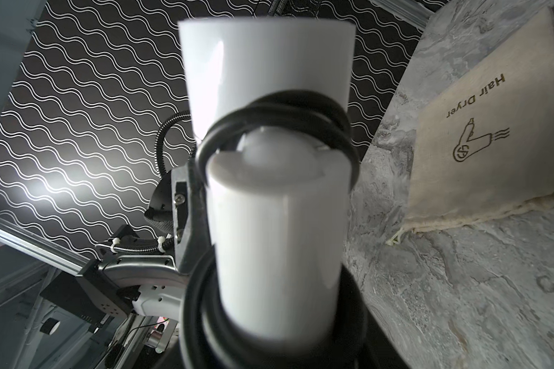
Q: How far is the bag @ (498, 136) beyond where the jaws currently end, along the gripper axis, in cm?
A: 20.7 cm
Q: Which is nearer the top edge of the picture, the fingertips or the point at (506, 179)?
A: the point at (506, 179)
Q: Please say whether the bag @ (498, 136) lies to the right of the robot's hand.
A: yes
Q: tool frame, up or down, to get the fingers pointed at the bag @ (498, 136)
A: down
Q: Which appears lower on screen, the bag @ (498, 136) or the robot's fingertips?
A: the robot's fingertips
